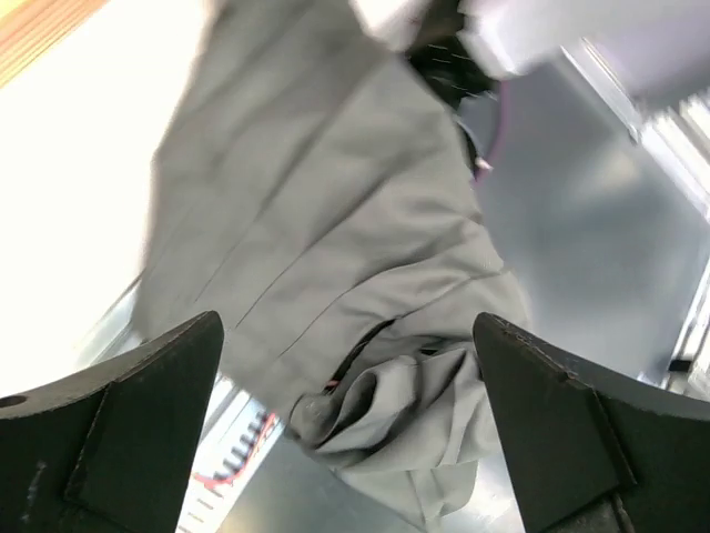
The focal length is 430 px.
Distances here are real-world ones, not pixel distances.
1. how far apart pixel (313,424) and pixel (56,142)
about 29 centimeters
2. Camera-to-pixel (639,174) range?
about 59 centimeters
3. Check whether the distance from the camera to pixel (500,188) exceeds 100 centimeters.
no
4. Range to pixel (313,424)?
about 34 centimeters
